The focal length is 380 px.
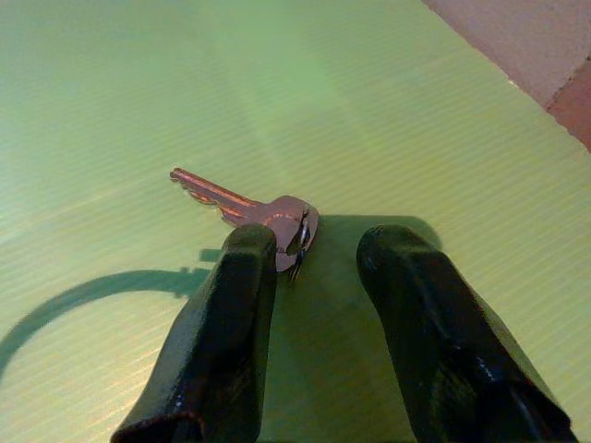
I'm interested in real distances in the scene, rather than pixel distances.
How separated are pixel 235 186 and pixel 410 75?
84 mm

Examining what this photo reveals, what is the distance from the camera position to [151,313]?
4.17 inches

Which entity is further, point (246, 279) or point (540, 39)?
point (540, 39)

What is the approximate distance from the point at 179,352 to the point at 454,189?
102 mm

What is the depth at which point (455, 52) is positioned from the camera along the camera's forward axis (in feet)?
0.502

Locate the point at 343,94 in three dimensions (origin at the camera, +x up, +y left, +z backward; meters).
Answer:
(0.048, -0.018, -0.143)

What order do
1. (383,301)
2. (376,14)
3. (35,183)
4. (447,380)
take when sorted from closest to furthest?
(447,380) < (383,301) < (35,183) < (376,14)

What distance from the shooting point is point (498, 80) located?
0.146 m

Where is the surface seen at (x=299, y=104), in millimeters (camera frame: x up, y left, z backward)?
(43, -1, -140)

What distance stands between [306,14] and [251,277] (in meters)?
0.135

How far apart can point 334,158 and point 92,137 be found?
3.42 inches

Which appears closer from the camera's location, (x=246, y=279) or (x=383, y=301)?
(x=246, y=279)

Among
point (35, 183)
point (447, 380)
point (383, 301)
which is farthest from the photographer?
point (35, 183)

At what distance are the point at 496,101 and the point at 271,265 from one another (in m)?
0.111

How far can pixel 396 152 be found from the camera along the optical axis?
132 millimetres

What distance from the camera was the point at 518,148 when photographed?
0.435ft

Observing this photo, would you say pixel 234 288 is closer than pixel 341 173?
Yes

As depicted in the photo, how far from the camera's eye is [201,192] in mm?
122

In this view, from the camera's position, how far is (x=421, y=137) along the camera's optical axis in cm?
13.5

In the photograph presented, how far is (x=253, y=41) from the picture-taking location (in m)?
0.154

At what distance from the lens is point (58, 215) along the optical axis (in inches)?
4.70

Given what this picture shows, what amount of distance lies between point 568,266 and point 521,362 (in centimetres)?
7.0

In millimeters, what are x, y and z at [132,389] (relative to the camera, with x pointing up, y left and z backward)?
(-44, 43, -97)
